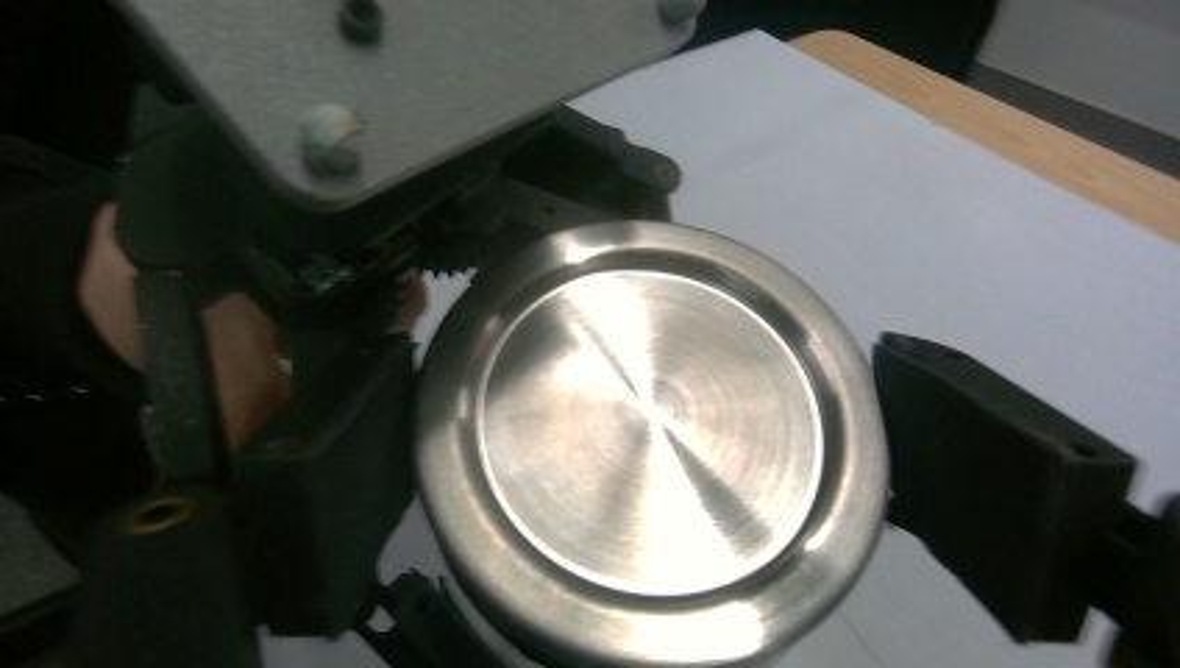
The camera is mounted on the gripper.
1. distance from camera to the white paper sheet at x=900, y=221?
37.2cm
